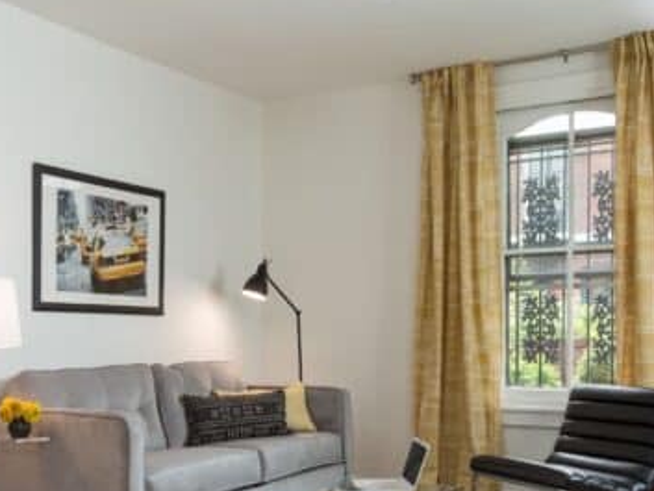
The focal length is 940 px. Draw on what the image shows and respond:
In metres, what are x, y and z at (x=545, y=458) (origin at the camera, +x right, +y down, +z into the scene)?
(1.18, 1.16, 5.17)

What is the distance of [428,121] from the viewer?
5.58m

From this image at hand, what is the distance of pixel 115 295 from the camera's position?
4.84 metres

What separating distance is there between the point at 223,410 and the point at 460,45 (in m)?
2.29

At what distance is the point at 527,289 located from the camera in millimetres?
5462

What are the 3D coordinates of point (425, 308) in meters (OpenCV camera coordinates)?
(0.56, 0.37, 5.48)

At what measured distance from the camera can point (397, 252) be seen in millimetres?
5727

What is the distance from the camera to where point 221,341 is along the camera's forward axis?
18.9 feet

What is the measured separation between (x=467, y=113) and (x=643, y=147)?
959mm

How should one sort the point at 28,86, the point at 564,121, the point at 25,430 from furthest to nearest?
the point at 564,121 → the point at 28,86 → the point at 25,430

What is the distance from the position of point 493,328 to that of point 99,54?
102 inches

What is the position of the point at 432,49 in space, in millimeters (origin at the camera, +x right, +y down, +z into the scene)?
(551, -1040, 5221)

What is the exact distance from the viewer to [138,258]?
504 cm

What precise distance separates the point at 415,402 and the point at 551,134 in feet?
5.50

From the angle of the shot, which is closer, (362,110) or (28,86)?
(28,86)

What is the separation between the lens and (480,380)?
5.26 meters

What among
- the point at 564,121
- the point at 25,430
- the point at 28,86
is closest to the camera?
the point at 25,430

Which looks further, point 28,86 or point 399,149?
point 399,149

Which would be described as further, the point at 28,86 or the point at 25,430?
the point at 28,86

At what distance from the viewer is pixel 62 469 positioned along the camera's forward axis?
138 inches

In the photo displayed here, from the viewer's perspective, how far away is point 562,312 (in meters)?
5.36

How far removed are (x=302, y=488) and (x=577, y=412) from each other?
1.42m

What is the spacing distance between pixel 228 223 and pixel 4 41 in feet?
6.49
